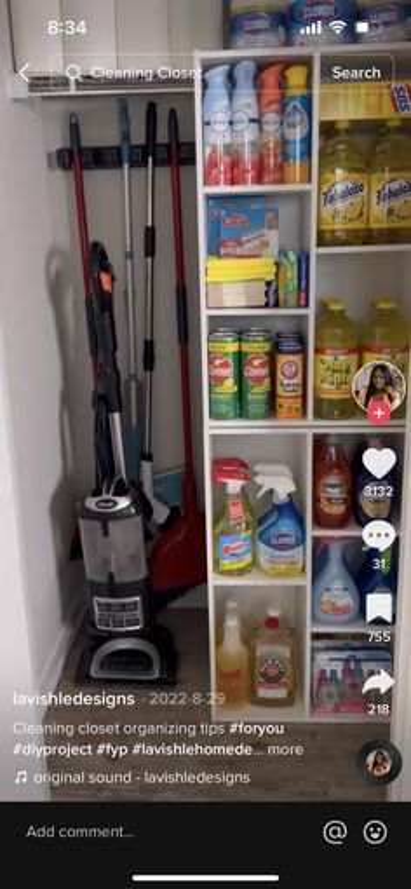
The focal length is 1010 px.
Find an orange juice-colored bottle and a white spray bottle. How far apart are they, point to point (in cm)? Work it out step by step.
Orange juice-colored bottle: at (333, 487), depth ≈ 225.6 cm
White spray bottle: at (279, 525), depth ≈ 242.6 cm
Difference across the image ≈ 14.7 cm
Depth difference = 242.6 - 225.6 = 17.0 cm
Straight-line distance = √(difference across the image² + depth difference²) = √(14.7² + 17.0²) = 22.5 cm
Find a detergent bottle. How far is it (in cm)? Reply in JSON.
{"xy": [342, 189], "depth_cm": 198.2}
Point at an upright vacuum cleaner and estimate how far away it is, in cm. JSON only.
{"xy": [115, 525], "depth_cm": 264.6}
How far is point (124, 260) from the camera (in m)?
2.46
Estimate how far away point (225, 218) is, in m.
2.24
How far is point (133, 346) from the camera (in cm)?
265.4
